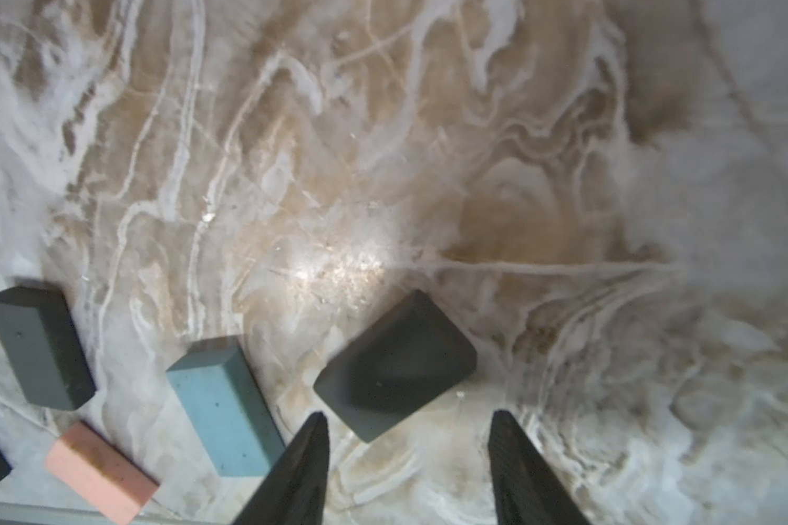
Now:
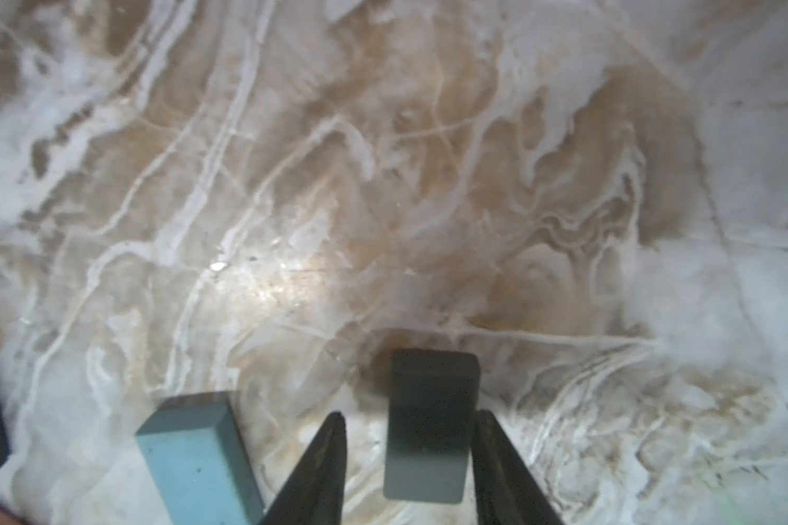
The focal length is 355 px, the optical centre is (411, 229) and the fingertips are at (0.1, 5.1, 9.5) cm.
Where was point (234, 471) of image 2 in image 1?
[247, 409]
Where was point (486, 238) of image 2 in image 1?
[445, 159]
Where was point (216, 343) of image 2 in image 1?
[220, 290]
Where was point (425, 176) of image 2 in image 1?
[371, 99]
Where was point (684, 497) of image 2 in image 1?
[747, 465]
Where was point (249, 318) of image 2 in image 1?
[241, 265]
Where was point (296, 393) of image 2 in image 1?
[293, 336]
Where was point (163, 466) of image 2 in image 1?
[189, 400]
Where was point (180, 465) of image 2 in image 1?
[202, 399]
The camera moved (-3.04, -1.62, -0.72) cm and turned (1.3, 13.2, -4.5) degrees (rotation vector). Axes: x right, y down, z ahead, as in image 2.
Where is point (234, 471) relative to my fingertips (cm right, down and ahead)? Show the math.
In image 1: (247, 409)
Lens distortion: small
Corrected for the turn = (247, 409) rotated by (-1.3, -13.2, 4.5) degrees = (113, 430)
Parallax in x = 113 − 234 = -121 px
Pixels from centre = 113 − 411 = -298 px
Depth = (focal length × move right − pixels from centre × move ahead) ÷ parallax = (355 × (-3.04) − (-298) × (-0.72)) ÷ (-121) = (-1079.2 − 214.56) ÷ (-121) = -1293.76 ÷ (-121) = 10.7 cm
Right of the camera ≈ -5.3 cm
Down from the camera ≈ 6.8 cm
From the fingertips = (right, down, depth) − fingertips = (-5.3, 6.8, 10.7) − (0.1, 5.1, 9.5) = (-5.4, 1.7, 1.2) cm
Between the fingers? no
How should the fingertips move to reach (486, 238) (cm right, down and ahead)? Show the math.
In image 1: (445, 159)
Lens distortion: small
Corrected for the turn = (445, 159) rotated by (-1.3, -13.2, 4.5) degrees = (368, 167)
Parallax in x = 368 − 486 = -118 px
Pixels from centre = 368 − 411 = -43 px
Depth = (focal length × move right − pixels from centre × move ahead) ÷ parallax = (355 × (-3.04) − (-43) × (-0.72)) ÷ (-118) = (-1079.2 − 30.96) ÷ (-118) = -1110.16 ÷ (-118) = 9.4 cm
Right of the camera = (x − centre x) × depth ÷ focal length = (486 − 411) × 9.4 ÷ 355 = 2.0 cm
Down from the camera = (y − centre y) × depth ÷ focal length = (238 − 229) × 9.4 ÷ 355 = 0.2 cm
From the fingertips = (right, down, depth) − fingertips = (2.0, 0.2, 9.4) − (0.1, 5.1, 9.5) = (1.9, -4.9, -0.1) cm
Between the fingers? no
